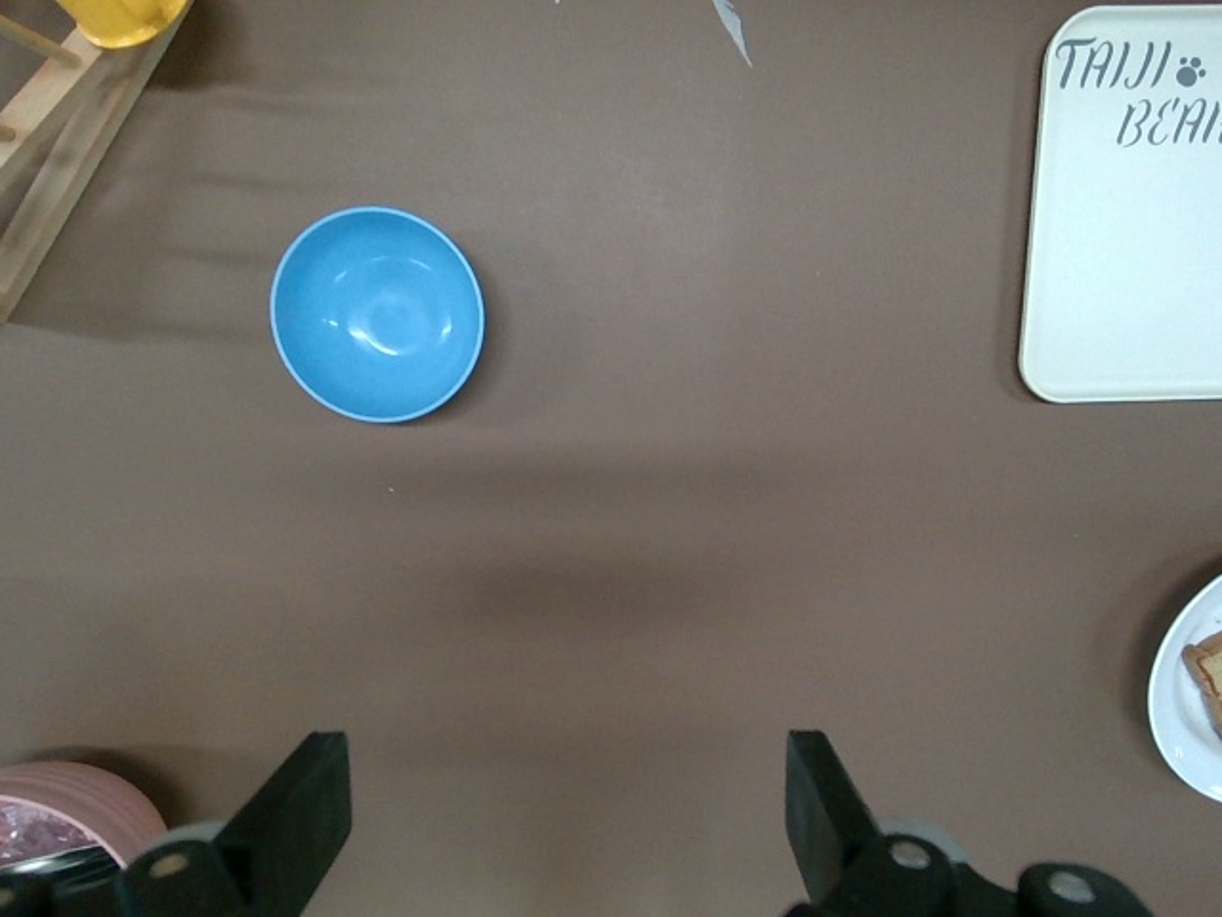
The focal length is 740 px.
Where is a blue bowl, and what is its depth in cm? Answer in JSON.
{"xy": [375, 295], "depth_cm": 50.1}
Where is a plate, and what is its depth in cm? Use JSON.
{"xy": [1186, 736], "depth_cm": 58.9}
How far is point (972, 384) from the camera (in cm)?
54.1
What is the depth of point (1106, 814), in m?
0.617
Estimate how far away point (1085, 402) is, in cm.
54.7
